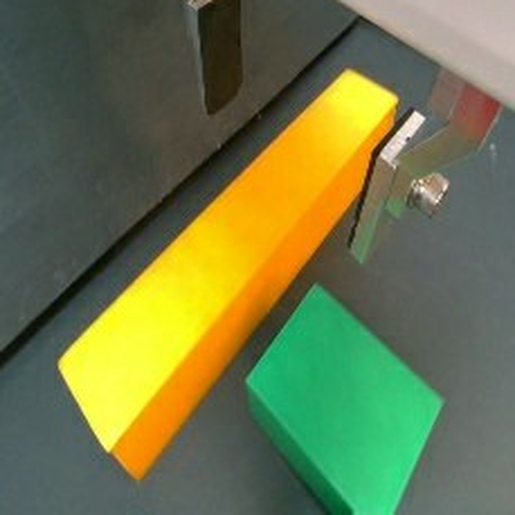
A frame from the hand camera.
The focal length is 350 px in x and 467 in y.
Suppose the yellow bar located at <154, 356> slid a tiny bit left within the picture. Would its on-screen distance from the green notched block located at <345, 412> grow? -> yes
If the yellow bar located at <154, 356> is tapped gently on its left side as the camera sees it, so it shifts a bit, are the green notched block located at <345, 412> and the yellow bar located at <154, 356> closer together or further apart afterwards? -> closer together
